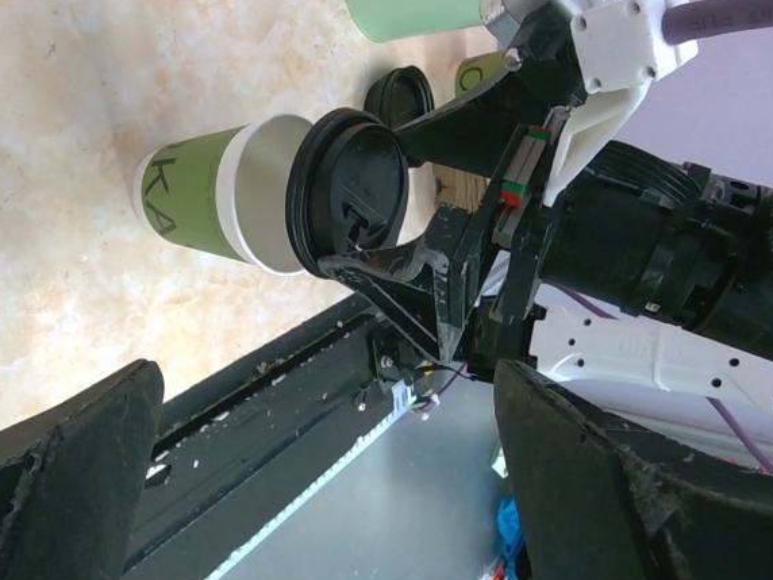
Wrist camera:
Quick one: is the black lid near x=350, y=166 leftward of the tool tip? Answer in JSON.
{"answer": false}
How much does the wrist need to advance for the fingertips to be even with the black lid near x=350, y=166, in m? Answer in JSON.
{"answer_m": 0.150}
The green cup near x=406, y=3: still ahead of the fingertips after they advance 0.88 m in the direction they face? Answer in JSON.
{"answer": false}
